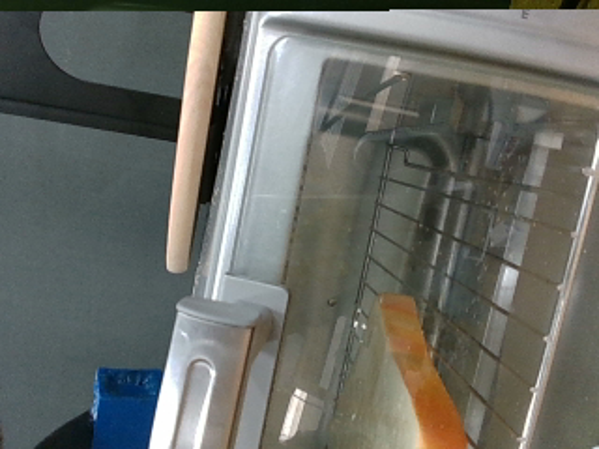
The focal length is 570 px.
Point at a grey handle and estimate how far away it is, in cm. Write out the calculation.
Location: (216, 375)
Edges: (165, 368), (243, 384)
Apparent size = sqrt((243 - 165)^2 + (384 - 368)^2) = 80 px
Physical size: about 2.0 cm
Distance = focal length * physical size / apparent size = 570 * 2.0 / 80 = 14.2 cm
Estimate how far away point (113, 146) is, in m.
0.482
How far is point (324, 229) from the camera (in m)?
0.190
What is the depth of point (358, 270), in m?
0.197
